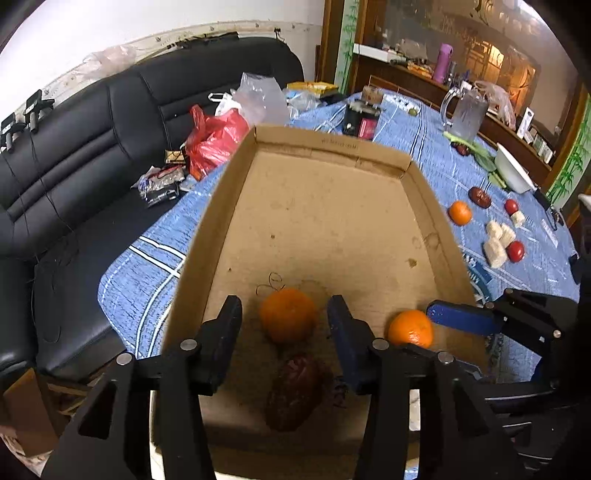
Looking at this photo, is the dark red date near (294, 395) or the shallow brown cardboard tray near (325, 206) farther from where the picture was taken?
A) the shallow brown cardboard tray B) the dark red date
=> A) the shallow brown cardboard tray
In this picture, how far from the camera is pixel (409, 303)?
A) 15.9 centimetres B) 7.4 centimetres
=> A) 15.9 centimetres
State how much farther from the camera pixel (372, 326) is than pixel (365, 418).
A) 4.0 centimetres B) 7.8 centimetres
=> A) 4.0 centimetres
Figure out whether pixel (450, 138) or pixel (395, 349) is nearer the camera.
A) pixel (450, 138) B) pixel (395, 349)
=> B) pixel (395, 349)
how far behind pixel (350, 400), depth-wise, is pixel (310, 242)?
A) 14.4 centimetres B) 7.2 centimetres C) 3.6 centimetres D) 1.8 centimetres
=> B) 7.2 centimetres
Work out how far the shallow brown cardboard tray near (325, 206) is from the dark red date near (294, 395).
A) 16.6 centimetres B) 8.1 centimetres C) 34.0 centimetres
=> A) 16.6 centimetres
